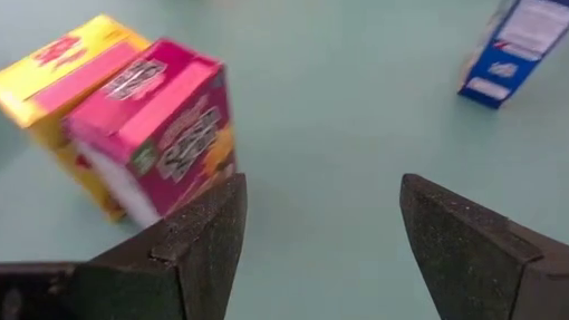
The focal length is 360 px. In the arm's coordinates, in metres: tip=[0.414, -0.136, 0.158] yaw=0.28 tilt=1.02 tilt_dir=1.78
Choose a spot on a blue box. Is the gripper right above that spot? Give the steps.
Blue box: pixel (542, 6)
Going straight down, the gripper lands at: (278, 306)
Error right in the picture ≈ 0.179 m
Error up in the picture ≈ 0.181 m
Picture right, in the arm's axes = (cos(yaw), sin(yaw)) = (cos(0.28), sin(0.28)) = (0.961, 0.276)
Picture up, in the arm's axes = (-sin(yaw), cos(yaw)) = (-0.276, 0.961)
Move = error right * picture right + error up * picture up = 0.179 * (0.961, 0.276) + 0.181 * (-0.276, 0.961) = (0.122, 0.223) m
Target = tip + move = (0.414, -0.136) + (0.122, 0.223) = (0.536, 0.087) m
Length of the move = sqrt(0.122^2 + 0.223^2) = 0.254 m
Lined up (within 0.02 m)? 0.254 >= 0.02, so no
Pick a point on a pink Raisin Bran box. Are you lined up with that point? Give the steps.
Pink Raisin Bran box: pixel (148, 127)
Going straight down, the gripper lands at: (278, 306)
Error right in the picture ≈ -0.071 m
Error up in the picture ≈ 0.047 m
Picture right, in the arm's axes = (cos(yaw), sin(yaw)) = (cos(0.28), sin(0.28)) = (0.961, 0.276)
Picture up, in the arm's axes = (-sin(yaw), cos(yaw)) = (-0.276, 0.961)
Move = error right * picture right + error up * picture up = -0.071 * (0.961, 0.276) + 0.047 * (-0.276, 0.961) = (-0.081, 0.026) m
Target = tip + move = (0.414, -0.136) + (-0.081, 0.026) = (0.333, -0.110) m
Length of the move = sqrt((-0.081)^2 + 0.026^2) = 0.085 m
Lined up (within 0.02 m)? 0.085 >= 0.02, so no
